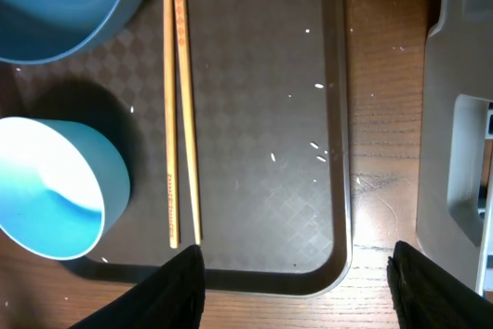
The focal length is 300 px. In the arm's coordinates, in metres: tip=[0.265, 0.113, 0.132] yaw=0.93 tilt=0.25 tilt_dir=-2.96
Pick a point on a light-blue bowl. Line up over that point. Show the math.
Light-blue bowl: pixel (54, 25)
Spot straight below the gripper: (327, 159)
Offset right in the picture ~ -0.214 m
Offset up in the picture ~ 0.098 m
Picture right, in the arm's axes = (cos(yaw), sin(yaw)) = (cos(0.93), sin(0.93)) = (0.598, 0.802)
Picture up, in the arm's axes = (-sin(yaw), cos(yaw)) = (-0.802, 0.598)
Move = offset right * picture right + offset up * picture up = -0.214 * (0.598, 0.802) + 0.098 * (-0.802, 0.598) = (-0.207, -0.113) m
Goal = tip + move = (0.265, 0.113) + (-0.207, -0.113) = (0.058, 0.000) m
Length of the move = sqrt((-0.207)**2 + (-0.113)**2) = 0.236 m
Lined up before moving (within 0.02 m)? 0.236 >= 0.02, so no
